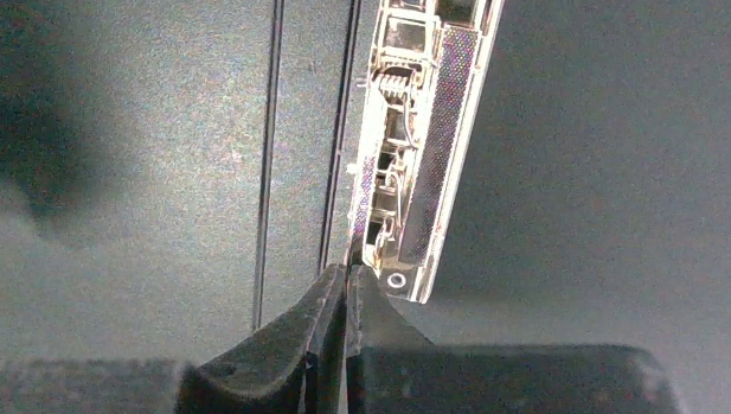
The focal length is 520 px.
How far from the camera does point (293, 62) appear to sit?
13.8cm

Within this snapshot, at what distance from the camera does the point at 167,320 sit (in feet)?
0.592

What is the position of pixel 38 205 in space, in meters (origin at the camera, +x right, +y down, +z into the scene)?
(-0.106, 0.000, 0.166)

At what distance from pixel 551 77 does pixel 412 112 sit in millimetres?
36

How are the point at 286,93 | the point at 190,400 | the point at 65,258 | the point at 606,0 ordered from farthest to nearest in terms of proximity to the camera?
the point at 65,258
the point at 286,93
the point at 606,0
the point at 190,400

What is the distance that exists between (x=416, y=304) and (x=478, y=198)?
0.039 m

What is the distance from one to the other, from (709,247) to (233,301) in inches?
5.79

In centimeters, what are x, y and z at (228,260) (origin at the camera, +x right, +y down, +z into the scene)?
(-4.5, 1.7, 16.7)

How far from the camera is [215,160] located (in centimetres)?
15.3

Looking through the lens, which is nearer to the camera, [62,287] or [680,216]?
[680,216]

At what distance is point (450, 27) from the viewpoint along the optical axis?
0.126 m

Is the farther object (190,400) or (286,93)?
(286,93)

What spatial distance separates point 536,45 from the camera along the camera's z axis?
0.414 feet

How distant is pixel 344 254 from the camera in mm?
160

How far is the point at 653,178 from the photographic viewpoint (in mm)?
138

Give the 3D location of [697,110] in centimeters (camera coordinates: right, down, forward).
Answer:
(8.5, -2.5, 13.0)

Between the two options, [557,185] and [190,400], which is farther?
[557,185]

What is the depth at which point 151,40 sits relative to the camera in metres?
0.140

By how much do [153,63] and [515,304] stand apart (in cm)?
12.7

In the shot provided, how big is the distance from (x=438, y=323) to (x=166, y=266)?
0.091 meters

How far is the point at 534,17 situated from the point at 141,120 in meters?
0.111

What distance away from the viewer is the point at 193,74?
0.142m

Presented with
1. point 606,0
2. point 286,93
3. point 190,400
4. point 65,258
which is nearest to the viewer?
point 190,400
